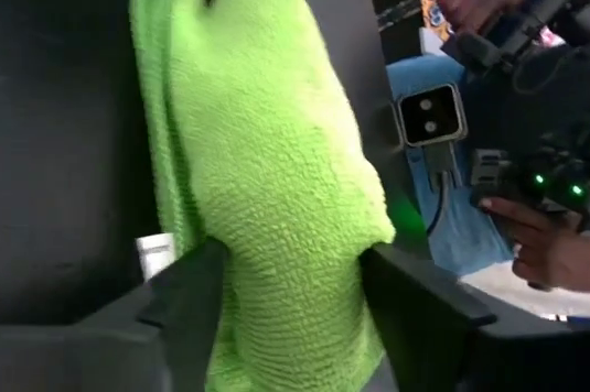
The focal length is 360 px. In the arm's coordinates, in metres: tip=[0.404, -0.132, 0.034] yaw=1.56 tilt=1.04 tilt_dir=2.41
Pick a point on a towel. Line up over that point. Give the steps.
Towel: pixel (270, 184)
Spot straight below the gripper: (294, 258)
Offset right in the picture ≈ -0.020 m
Offset up in the picture ≈ 0.017 m
Picture right, in the arm's axes = (cos(yaw), sin(yaw)) = (cos(1.56), sin(1.56)) = (0.011, 1.000)
Picture up, in the arm's axes = (-sin(yaw), cos(yaw)) = (-1.000, 0.011)
Move = offset right × picture right + offset up × picture up = -0.020 × (0.011, 1.000) + 0.017 × (-1.000, 0.011) = (-0.017, -0.020) m
New position = tip + move = (0.404, -0.132) + (-0.017, -0.020) = (0.387, -0.152) m
Length of the move = √((-0.017)² + (-0.020)²) = 0.026 m
Lined up before the move (within 0.02 m)? 0.026 ≥ 0.02, so no
